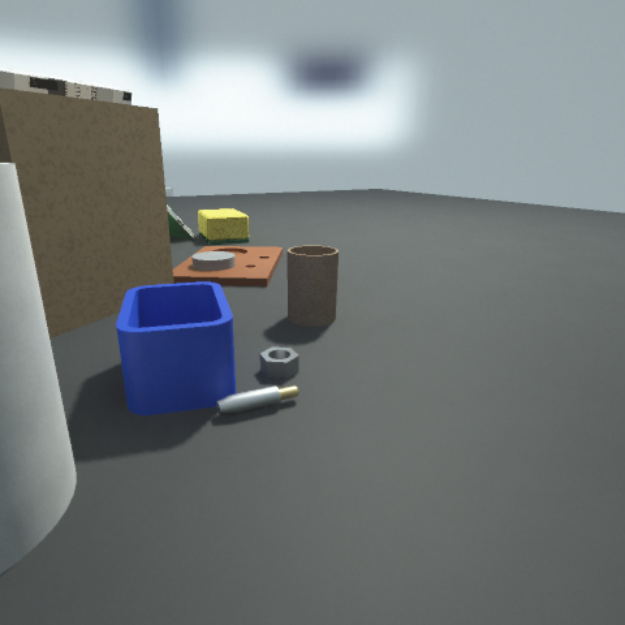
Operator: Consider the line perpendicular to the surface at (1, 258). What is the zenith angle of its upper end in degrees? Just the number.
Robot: 90
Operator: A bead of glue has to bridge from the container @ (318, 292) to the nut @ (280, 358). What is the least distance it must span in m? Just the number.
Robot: 0.062
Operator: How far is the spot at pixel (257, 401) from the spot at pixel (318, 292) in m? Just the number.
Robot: 0.120
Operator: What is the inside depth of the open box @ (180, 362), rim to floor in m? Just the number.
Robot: 0.038
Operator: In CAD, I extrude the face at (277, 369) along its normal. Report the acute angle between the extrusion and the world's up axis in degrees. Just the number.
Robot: 88
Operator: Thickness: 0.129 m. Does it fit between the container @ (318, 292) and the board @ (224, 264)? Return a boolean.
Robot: False
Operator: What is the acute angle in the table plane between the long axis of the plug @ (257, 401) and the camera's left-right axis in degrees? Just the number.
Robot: 26
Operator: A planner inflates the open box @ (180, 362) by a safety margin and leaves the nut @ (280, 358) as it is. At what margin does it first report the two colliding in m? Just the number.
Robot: 0.017
